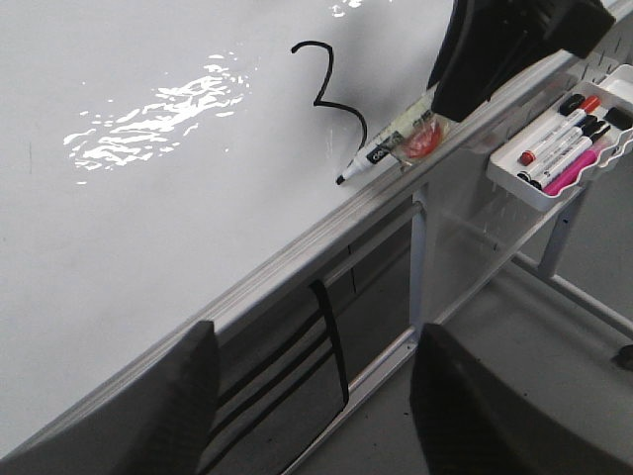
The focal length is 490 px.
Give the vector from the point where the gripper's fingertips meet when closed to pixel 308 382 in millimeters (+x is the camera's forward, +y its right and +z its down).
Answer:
(392, -9, 138)

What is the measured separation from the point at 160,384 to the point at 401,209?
42.2 centimetres

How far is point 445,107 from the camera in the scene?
0.283 m

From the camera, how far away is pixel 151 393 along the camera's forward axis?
7.9 centimetres

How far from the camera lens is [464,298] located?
2.460ft

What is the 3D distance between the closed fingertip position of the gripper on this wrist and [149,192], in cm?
19.7

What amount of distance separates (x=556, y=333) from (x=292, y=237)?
1002mm

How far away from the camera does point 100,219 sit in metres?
0.269

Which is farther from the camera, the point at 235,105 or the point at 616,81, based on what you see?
the point at 616,81

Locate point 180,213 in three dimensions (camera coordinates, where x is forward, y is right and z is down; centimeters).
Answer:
(29.1, -8.2, -0.3)

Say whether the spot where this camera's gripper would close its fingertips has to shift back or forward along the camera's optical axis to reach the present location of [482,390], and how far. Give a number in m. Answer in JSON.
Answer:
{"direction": "back", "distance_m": 0.033}

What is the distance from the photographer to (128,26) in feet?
0.881

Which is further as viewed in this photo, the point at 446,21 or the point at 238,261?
the point at 446,21

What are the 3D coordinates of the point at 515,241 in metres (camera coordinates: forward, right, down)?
(0.808, 0.327, 0.040)

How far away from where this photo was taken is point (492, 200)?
2.036 ft

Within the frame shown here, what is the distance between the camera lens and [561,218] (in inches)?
39.15

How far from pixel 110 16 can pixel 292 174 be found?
13.7 cm

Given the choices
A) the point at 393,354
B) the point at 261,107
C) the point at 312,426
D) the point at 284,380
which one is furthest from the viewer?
the point at 393,354

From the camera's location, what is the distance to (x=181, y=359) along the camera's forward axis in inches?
3.52

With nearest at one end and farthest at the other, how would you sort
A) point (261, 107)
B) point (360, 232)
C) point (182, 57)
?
point (182, 57) < point (261, 107) < point (360, 232)

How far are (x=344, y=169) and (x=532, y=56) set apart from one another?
0.139m

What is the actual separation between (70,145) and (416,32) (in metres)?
0.248

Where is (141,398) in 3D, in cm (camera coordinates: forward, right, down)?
(7.7, -2.8, 2.8)

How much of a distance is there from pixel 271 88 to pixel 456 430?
0.861ft

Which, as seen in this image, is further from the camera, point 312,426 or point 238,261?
point 312,426

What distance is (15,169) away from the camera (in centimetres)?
24.5

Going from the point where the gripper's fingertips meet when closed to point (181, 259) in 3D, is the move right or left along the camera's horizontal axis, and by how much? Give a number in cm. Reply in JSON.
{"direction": "left", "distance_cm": 8.1}
